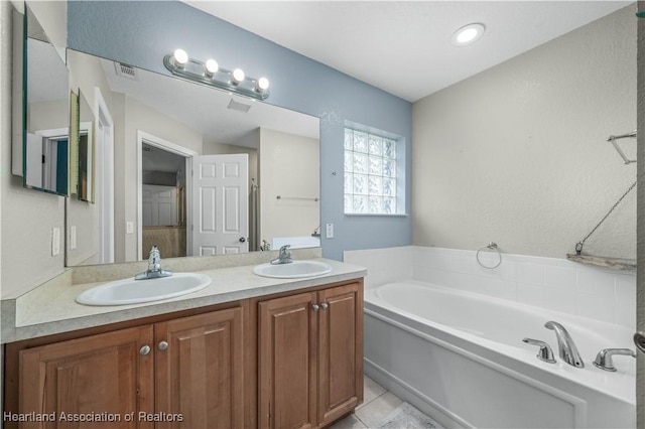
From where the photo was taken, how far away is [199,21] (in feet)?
5.17

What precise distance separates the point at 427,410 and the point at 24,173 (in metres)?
2.28

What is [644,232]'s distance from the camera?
0.38 meters

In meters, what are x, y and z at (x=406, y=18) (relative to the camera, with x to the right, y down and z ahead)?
(0.55, -1.29, 1.63)

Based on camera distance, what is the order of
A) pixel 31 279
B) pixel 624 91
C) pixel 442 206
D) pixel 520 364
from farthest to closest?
pixel 442 206 → pixel 624 91 → pixel 520 364 → pixel 31 279

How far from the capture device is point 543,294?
1.86 m

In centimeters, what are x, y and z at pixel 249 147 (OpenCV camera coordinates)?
(-52, -48, 178)

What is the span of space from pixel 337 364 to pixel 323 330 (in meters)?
0.24

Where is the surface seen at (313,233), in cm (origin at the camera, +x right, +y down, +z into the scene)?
(-7, 15, 204)

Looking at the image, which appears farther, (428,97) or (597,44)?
(428,97)

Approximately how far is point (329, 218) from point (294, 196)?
37cm

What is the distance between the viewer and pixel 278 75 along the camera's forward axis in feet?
6.20

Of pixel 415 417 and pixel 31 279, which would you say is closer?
pixel 31 279

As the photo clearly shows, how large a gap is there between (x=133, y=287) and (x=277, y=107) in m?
1.47

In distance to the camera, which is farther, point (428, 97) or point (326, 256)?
point (428, 97)

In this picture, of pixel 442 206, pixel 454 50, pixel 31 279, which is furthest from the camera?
pixel 442 206

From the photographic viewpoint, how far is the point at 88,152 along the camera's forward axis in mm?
1231

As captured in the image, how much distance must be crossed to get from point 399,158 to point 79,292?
9.09 feet

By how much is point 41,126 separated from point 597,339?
9.50ft

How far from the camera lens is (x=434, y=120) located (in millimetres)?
2580

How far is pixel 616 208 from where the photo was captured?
1556 millimetres

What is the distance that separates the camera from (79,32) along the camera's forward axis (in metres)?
1.26

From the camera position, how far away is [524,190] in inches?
77.4
